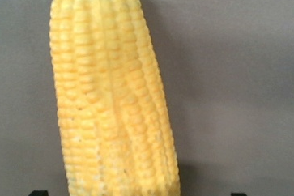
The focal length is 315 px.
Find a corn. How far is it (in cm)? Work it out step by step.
Location: (114, 126)
Edge pixels: (62, 144), (170, 129)
Size in pixels = sqrt((170 - 62)^2 + (144 - 129)^2) = 109 px
Actual size: about 4.4 cm
Distance from the camera = focal length * actual size / size in pixels = 315 * 4.4 / 109 = 12.7 cm
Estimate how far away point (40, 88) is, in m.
0.16
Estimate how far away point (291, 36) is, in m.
0.15
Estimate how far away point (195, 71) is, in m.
0.15
